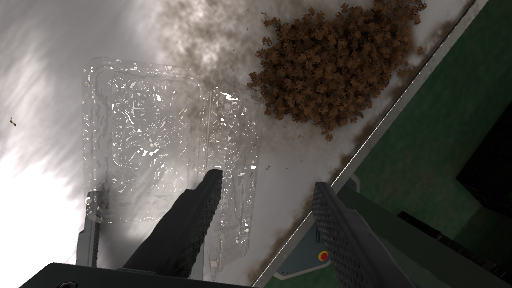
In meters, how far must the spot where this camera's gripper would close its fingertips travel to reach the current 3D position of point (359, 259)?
0.102

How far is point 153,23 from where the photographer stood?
302mm

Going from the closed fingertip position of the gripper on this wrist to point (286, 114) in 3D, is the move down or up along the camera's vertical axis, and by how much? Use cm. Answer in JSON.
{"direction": "up", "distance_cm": 7.7}

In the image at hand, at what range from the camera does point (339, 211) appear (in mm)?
151

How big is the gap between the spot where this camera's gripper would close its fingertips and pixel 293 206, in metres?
0.226

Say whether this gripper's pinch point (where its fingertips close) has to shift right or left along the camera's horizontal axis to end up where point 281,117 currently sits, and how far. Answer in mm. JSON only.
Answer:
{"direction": "right", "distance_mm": 27}

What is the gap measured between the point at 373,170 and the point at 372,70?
3.935 feet

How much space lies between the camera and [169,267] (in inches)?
3.61

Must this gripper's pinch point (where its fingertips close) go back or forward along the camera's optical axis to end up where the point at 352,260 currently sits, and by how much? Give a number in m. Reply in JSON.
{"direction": "back", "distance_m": 0.091}

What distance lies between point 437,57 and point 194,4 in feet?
1.266

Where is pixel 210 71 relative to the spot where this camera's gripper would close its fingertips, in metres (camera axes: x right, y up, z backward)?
(-0.066, 0.127, -0.128)

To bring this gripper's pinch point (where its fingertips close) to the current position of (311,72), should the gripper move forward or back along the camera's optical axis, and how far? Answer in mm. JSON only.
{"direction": "forward", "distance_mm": 137}

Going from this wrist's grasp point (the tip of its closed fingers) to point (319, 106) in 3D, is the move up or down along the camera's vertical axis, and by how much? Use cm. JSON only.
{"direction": "up", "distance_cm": 8.9}

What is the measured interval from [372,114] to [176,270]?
1.311ft

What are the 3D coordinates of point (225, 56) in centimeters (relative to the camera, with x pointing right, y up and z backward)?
(-3.9, 11.1, -33.4)

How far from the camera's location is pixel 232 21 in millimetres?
327

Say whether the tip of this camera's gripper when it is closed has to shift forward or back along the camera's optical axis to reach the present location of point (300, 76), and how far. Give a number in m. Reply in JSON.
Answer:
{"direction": "forward", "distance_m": 0.146}

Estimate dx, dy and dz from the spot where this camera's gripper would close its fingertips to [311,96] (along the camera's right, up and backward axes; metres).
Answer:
(0.065, 0.099, -0.149)

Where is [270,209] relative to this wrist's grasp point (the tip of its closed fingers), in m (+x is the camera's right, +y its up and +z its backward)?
(0.013, -0.065, -0.200)

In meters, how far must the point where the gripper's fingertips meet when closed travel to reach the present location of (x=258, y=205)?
0.201
